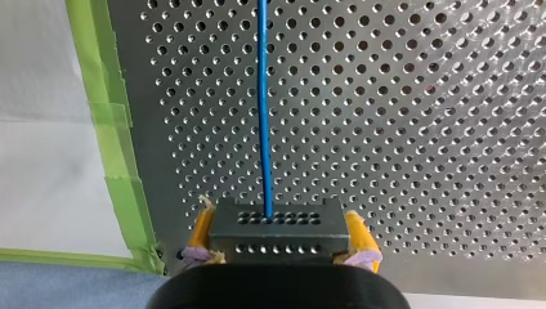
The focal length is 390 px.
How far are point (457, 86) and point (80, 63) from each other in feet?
1.151

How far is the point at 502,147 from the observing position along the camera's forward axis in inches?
14.21

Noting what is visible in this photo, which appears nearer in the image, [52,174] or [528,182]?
[528,182]

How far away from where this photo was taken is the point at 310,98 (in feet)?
1.187

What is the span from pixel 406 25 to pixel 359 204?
0.605 feet

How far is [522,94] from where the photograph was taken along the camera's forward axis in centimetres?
33.4

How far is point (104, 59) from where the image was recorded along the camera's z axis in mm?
370

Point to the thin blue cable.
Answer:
[264, 110]

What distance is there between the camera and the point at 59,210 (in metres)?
0.486

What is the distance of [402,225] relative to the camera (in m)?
0.422

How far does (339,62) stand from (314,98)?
0.040m

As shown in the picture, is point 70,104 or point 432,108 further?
point 70,104

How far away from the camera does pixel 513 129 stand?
35.4cm

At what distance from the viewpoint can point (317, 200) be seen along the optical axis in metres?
0.422

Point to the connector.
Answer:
[276,231]

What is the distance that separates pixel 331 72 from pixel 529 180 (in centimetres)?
22.0

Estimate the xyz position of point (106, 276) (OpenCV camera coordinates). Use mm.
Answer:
(-250, 165, 579)

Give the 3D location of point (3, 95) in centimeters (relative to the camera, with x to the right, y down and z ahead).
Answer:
(-29.0, -7.4, 41.5)

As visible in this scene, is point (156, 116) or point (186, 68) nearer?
point (186, 68)
